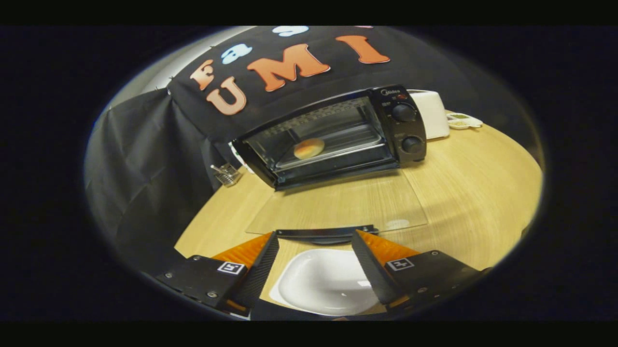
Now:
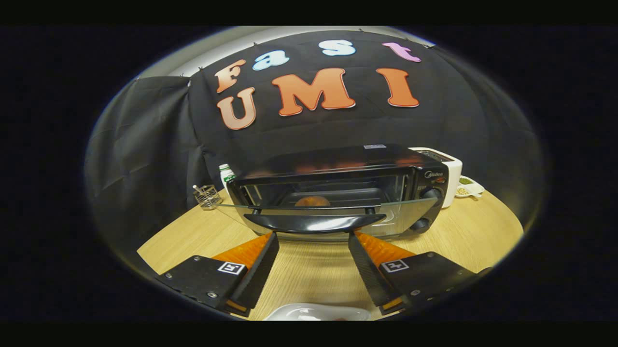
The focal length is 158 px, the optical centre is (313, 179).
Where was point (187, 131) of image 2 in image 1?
[189, 128]
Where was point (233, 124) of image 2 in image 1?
[229, 110]
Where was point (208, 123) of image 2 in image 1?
[205, 116]
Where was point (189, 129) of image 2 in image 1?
[191, 126]
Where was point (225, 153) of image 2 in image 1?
[231, 133]
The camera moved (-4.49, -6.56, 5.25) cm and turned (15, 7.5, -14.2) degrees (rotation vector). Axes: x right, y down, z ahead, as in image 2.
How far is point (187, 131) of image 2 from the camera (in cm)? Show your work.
Same point in image 1: (189, 128)
Lens distortion: too large to triangulate
Estimated depth: about 94.8 cm
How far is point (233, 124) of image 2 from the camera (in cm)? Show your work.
Same point in image 1: (229, 110)
Lens distortion: too large to triangulate
Estimated depth: about 91.5 cm
